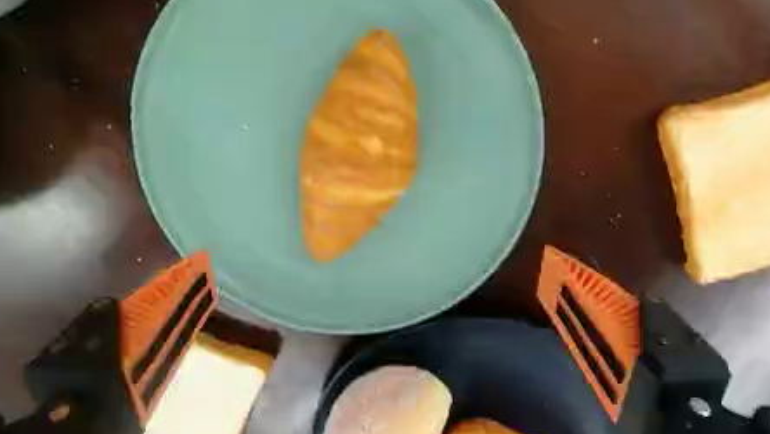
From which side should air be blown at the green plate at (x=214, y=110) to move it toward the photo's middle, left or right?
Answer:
left
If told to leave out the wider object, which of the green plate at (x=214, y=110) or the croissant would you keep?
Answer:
the croissant
